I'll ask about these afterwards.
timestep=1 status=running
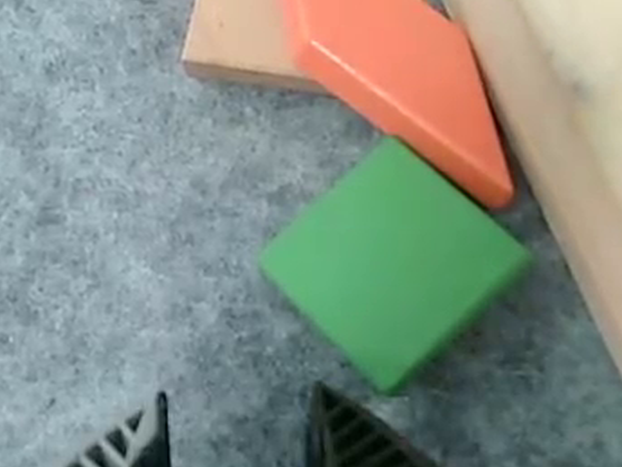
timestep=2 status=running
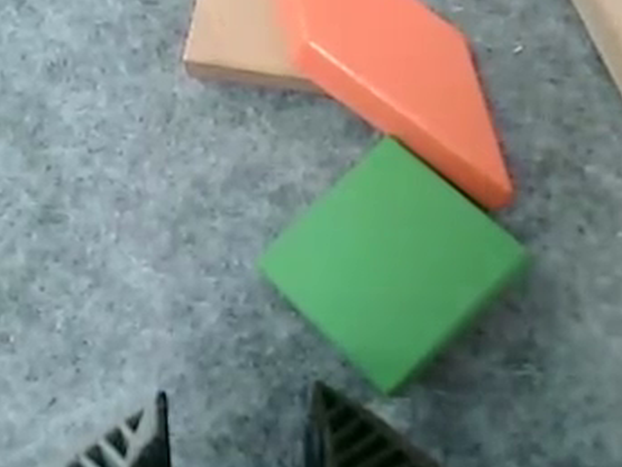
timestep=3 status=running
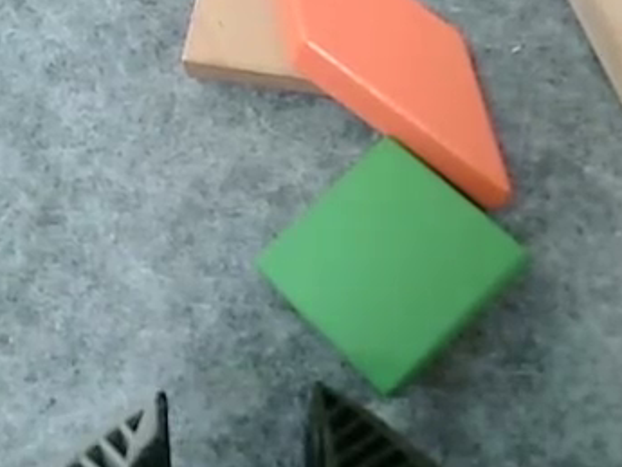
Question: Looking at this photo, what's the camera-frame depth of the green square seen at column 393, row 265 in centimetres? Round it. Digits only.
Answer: 14

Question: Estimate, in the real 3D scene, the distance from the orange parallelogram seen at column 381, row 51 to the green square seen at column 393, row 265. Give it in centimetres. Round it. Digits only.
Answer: 4

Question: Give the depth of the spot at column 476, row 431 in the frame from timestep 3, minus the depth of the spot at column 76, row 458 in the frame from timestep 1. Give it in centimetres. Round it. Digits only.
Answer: 4

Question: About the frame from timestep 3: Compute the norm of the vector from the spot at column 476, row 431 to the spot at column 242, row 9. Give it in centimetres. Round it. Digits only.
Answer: 9

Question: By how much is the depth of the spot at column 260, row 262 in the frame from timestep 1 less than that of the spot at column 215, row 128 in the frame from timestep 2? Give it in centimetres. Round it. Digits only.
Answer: 2

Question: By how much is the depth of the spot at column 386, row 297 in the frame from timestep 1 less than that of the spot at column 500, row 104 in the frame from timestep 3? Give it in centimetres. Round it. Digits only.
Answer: 2

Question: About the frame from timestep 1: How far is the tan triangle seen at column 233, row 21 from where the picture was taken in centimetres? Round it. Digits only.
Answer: 16

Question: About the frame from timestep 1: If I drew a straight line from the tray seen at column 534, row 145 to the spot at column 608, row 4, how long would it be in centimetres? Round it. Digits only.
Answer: 3

